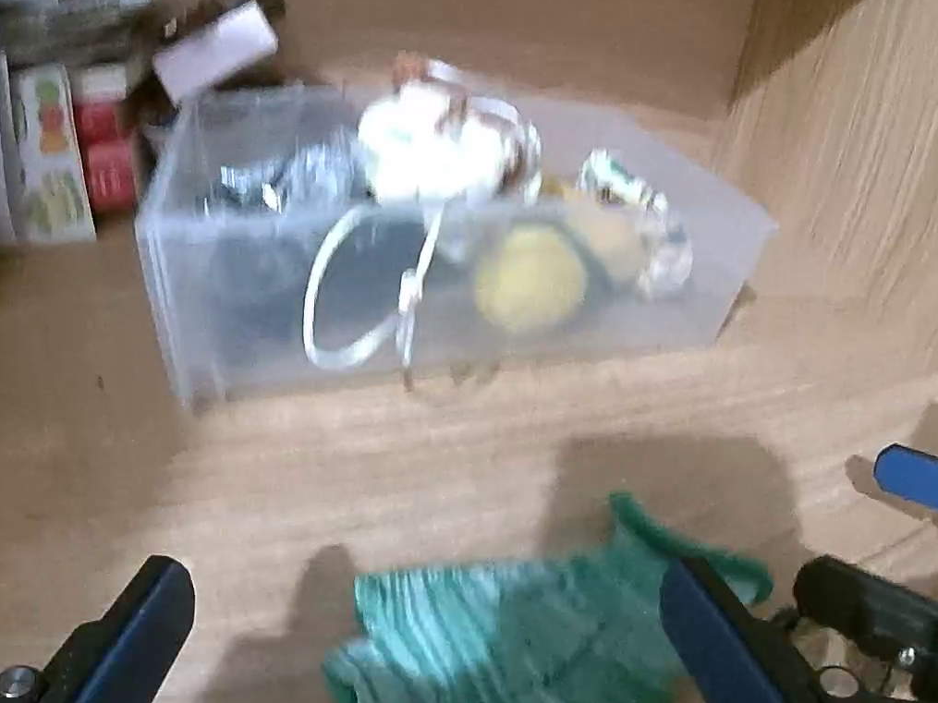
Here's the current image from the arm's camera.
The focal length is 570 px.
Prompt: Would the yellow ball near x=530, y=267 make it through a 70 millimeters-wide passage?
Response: Yes

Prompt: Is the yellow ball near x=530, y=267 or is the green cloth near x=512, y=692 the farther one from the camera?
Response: yellow ball

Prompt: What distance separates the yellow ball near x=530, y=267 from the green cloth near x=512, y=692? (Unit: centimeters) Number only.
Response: 14.0

